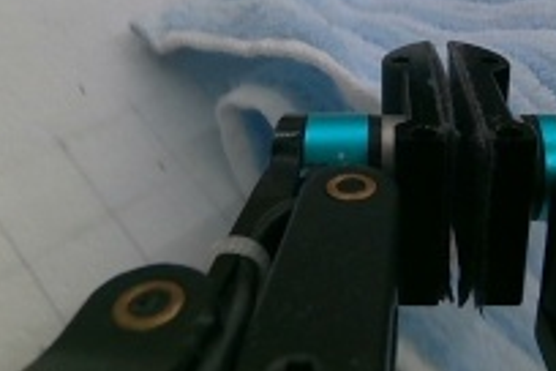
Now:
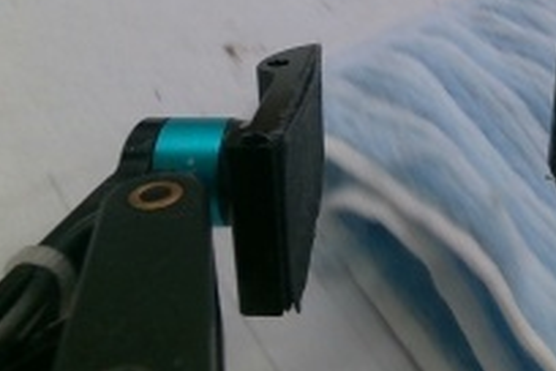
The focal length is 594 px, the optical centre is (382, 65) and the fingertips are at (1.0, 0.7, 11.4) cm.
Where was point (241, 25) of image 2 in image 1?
[167, 16]
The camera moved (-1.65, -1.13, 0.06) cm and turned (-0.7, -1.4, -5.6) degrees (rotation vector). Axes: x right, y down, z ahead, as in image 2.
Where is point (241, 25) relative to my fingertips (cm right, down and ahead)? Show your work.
Match in image 1: (167, 16)
Lens distortion: small
Corrected for the turn = (167, 16) rotated by (0.7, 1.4, 5.6) degrees = (189, -11)
Disparity in x = 189 - 241 = -52 px
Pixels from centre = 189 - 382 = -193 px
Depth = (focal length · move right - pixels from centre · move ahead) / disparity = (594 · (-1.65) - (-193) · 0.06) / (-52) = (-980.1 - (-11.58)) / (-52) = -968.52 / (-52) = 18.6 cm
Right of the camera = (x - centre x) · depth / focal length = (241 - 382) · 18.6 / 594 = -4.4 cm
Down from the camera = (y - centre y) · depth / focal length = (25 - 65) · 18.6 / 594 = -1.3 cm
Offset = (right, down, depth) - fingertips = (-4.4, -1.3, 18.6) - (1.0, 0.7, 11.4) = (-5.4, -2.0, 7.2) cm
Would closing now pinch that exact spot? no
